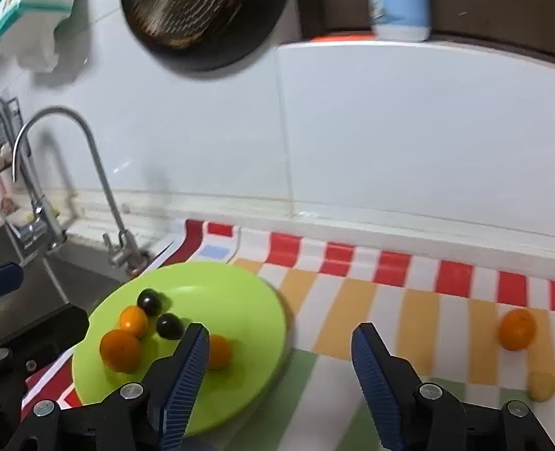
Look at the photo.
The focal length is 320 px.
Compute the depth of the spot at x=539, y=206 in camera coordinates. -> Its depth is about 26.0 centimeters.
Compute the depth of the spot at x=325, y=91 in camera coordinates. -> Its depth is about 30.5 centimeters.
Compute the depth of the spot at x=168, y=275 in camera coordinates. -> Its depth is about 36.1 centimeters.
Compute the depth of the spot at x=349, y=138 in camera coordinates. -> Its depth is about 32.2 centimeters.
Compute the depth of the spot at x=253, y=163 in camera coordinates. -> Its depth is about 38.7 centimeters.
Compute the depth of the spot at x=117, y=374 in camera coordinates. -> Its depth is about 25.0 centimeters.
